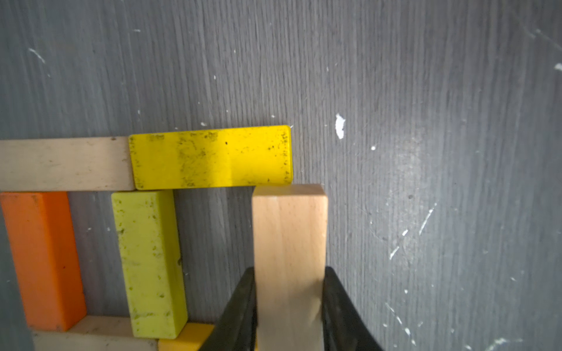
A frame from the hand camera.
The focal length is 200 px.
- Find the depth of pixel [184, 105]. Write numbers in words.
- Twelve centimetres
- Find the depth of pixel [487, 211]. Write numbers in words.
- Eleven centimetres
- Find the depth of pixel [395, 303]. Write numbers in words.
- Twelve centimetres
- Find the depth of pixel [229, 63]. Write numbers in words.
- Eleven centimetres
- Find the depth of pixel [239, 120]. Write numbers in words.
- Twelve centimetres
- Find the depth of pixel [346, 312]. Write numbers in words.
- Seven centimetres
